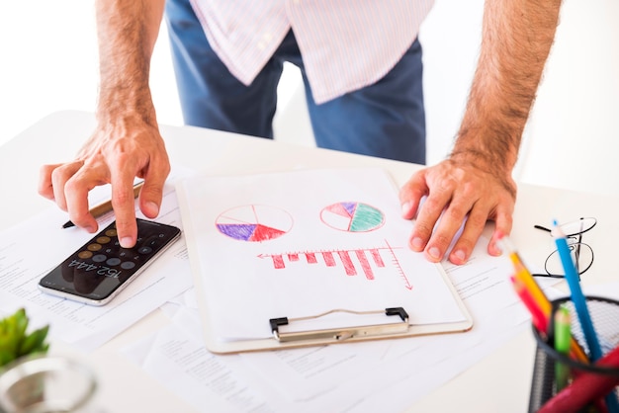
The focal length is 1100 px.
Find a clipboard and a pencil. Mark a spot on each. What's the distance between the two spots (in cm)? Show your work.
Clipboard: at (294, 320), depth ~ 100.9 cm
Pencil: at (537, 292), depth ~ 80.3 cm
Gap in the image plane ~ 18.5 cm
Depth gap = 100.9 - 80.3 = 20.6 cm
Distance = sqrt(gap in the image plane**2 + depth gap**2) = sqrt(18.5**2 + 20.6**2) = 27.7 cm
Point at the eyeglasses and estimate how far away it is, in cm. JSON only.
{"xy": [574, 248], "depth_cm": 114.3}
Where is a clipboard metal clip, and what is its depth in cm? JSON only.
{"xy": [343, 330], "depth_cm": 99.4}
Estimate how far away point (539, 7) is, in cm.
134.0
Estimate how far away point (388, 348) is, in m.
0.992
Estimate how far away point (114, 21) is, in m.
1.398
